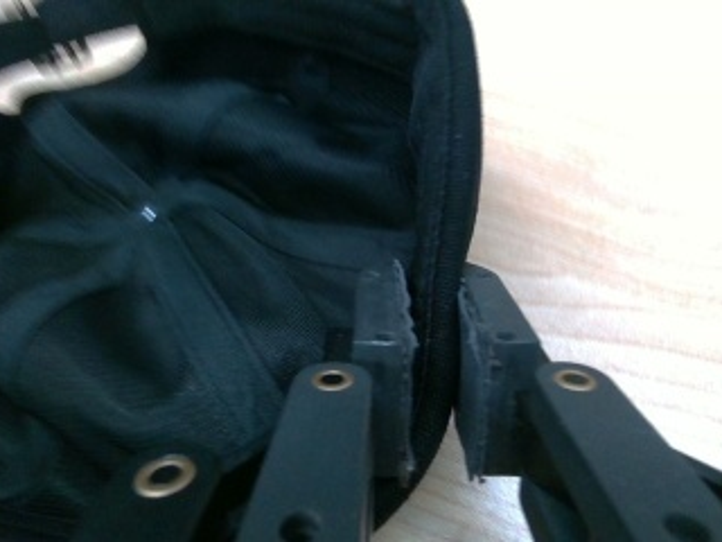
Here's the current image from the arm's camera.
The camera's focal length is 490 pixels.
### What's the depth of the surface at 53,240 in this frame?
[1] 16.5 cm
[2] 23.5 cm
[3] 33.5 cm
1

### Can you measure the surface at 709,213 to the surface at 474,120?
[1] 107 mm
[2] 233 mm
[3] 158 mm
1

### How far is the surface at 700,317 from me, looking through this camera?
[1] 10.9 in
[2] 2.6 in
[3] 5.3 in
3

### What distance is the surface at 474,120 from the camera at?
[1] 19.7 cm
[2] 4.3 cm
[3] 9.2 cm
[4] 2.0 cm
3

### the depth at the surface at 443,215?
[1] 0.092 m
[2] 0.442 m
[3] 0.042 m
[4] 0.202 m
1

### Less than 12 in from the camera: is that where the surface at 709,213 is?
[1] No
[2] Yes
2

